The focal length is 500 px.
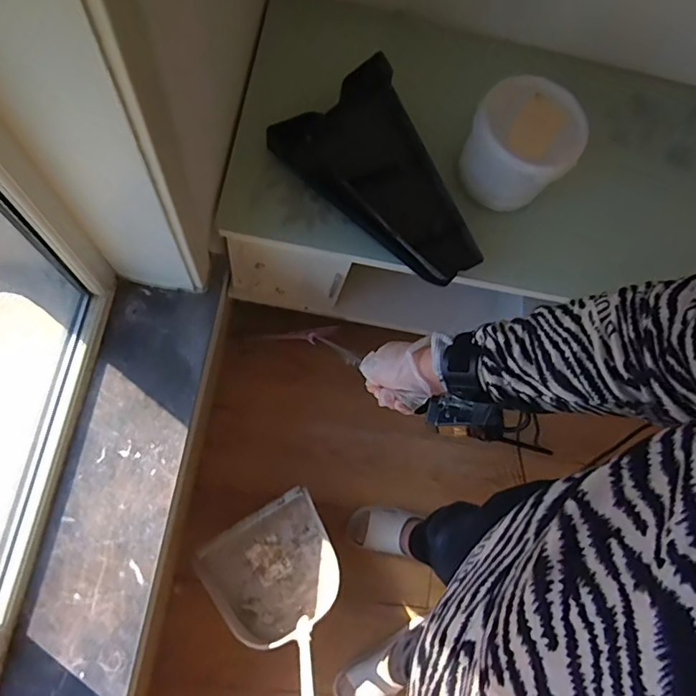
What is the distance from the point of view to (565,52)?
3.455 feet

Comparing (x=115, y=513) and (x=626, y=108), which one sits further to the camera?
(x=626, y=108)

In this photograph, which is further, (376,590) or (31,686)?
(376,590)

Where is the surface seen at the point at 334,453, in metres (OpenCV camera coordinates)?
(-0.037, 0.282, 1.334)

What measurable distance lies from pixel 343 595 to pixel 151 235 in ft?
3.002

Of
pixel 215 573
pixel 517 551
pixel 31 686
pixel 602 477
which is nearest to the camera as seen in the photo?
pixel 602 477

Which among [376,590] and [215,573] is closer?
[215,573]

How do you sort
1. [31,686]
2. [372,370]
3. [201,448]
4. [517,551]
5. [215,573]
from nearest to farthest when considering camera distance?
[517,551], [372,370], [31,686], [215,573], [201,448]

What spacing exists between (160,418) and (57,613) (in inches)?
12.36

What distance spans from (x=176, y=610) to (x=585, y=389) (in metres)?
1.066

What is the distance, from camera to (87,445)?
80.8 centimetres

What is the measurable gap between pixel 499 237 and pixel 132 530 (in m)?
1.073

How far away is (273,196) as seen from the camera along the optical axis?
0.975 metres

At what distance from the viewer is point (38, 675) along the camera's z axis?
0.714m

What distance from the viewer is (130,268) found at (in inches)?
33.25

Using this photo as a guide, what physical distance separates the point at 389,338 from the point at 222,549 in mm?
636

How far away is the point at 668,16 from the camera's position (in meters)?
0.846

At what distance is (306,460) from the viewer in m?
1.315

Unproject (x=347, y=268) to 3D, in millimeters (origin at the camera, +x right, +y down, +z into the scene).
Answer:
(-1, -167, 1055)

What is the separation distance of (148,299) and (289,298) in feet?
1.356

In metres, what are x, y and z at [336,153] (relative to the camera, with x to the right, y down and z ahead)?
(-0.020, -0.342, 0.882)

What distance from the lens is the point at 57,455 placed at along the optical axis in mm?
797

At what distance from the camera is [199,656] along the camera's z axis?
3.647 ft
